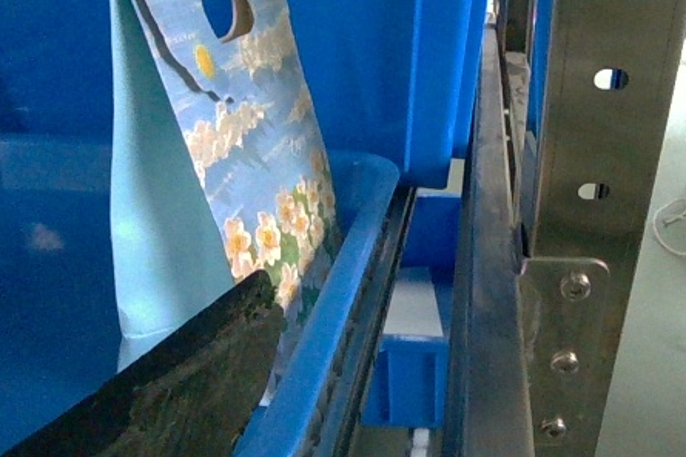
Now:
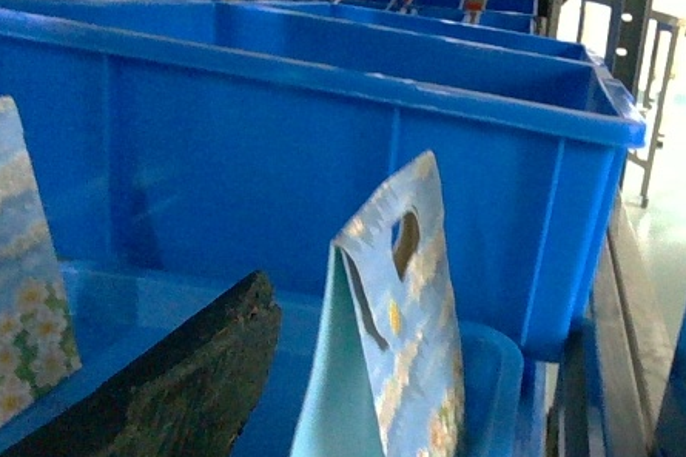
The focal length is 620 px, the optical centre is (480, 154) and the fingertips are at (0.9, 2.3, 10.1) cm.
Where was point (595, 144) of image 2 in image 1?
out of view
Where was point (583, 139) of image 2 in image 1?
out of view
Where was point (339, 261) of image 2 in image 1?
out of view
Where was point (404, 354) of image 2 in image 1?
[233, 116]
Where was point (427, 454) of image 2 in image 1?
[275, 222]
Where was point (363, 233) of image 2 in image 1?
out of view
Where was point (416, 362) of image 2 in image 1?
[255, 134]
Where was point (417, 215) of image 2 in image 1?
out of view
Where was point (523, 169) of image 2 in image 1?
out of view
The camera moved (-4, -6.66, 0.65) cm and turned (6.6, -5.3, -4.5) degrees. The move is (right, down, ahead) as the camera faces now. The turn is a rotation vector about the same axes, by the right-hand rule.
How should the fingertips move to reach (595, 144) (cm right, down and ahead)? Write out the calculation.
Same point in image 1: out of view, so can't triangulate
Depth ≈ 35.6 cm
Right of the camera = (x - centre x) · depth / focal length = (595 - 480) · 35.6 / 620 = 6.6 cm
Down from the camera = (y - centre y) · depth / focal length = (144 - 154) · 35.6 / 620 = -0.6 cm
Offset = (right, down, depth) - fingertips = (6.6, -0.6, 35.6) - (0.9, 2.3, 10.1) = (5.7, -2.9, 25.5) cm
Is that point where the fingertips would close? no
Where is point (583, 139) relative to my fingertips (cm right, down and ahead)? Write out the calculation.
Same point in image 1: out of view, so can't triangulate
Depth ≈ 35.3 cm
Right of the camera = (x - centre x) · depth / focal length = (583 - 480) · 35.3 / 620 = 5.9 cm
Down from the camera = (y - centre y) · depth / focal length = (139 - 154) · 35.3 / 620 = -0.9 cm
Offset = (right, down, depth) - fingertips = (5.9, -0.9, 35.3) - (0.9, 2.3, 10.1) = (5.0, -3.2, 25.2) cm
Is that point where the fingertips would close? no
